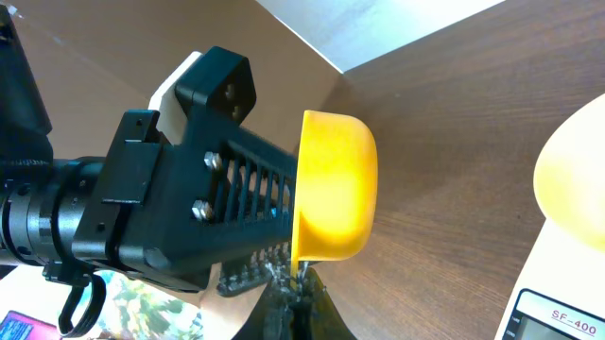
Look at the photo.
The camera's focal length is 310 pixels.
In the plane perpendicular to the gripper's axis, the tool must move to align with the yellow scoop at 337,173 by 1.2 centimeters to the right and 2.7 centimeters up.
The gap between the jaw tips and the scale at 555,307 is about 21.0 centimeters.
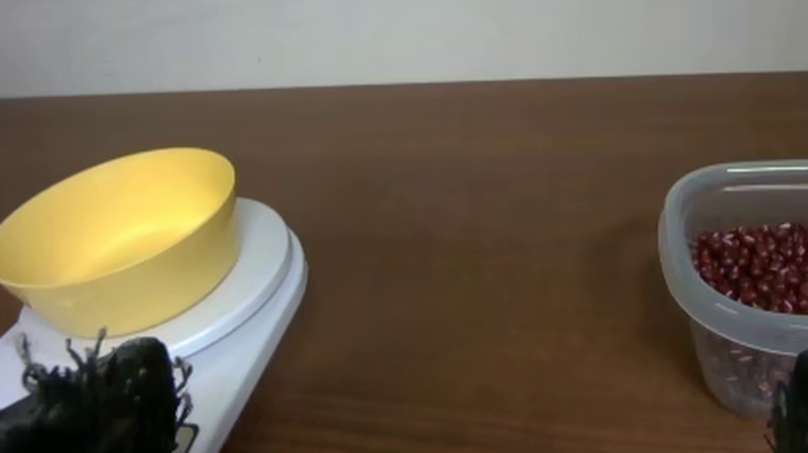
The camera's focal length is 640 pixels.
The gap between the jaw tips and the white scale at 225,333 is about 26.3 centimeters.
